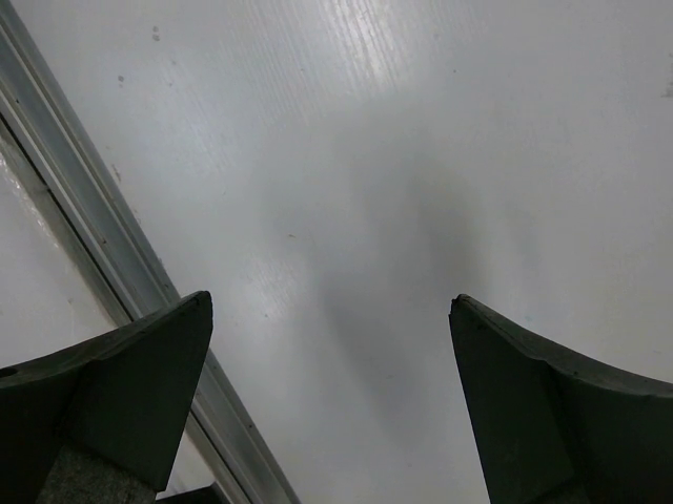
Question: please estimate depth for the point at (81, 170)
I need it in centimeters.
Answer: 31.6

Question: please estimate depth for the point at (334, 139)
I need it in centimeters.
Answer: 28.7

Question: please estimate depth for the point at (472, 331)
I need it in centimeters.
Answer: 12.3

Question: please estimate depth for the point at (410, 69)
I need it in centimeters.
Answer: 26.8

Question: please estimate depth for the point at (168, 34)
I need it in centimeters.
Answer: 27.3

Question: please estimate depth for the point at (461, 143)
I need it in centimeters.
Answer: 28.1

